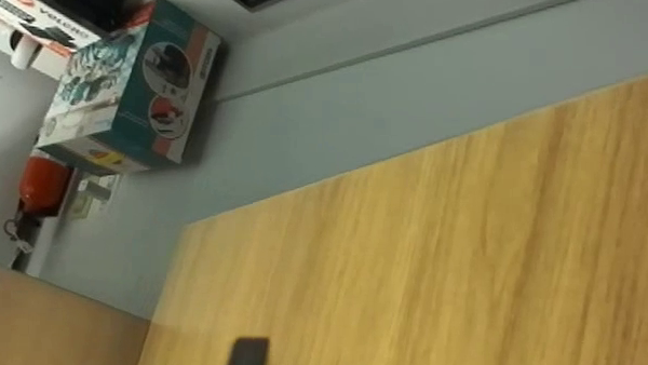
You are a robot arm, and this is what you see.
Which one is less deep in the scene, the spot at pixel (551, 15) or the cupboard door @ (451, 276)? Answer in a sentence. That's the cupboard door @ (451, 276).
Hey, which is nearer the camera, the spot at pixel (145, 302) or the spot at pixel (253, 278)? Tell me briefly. Going with the spot at pixel (253, 278).
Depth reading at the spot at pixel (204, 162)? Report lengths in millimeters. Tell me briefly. Estimated at 1311 mm.
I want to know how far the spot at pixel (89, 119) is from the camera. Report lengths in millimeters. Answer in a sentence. It's 1284 mm away.
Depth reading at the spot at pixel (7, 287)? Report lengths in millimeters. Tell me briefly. 434 mm, roughly.
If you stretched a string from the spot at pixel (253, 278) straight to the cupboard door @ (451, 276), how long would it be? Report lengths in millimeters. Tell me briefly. About 146 mm apart.
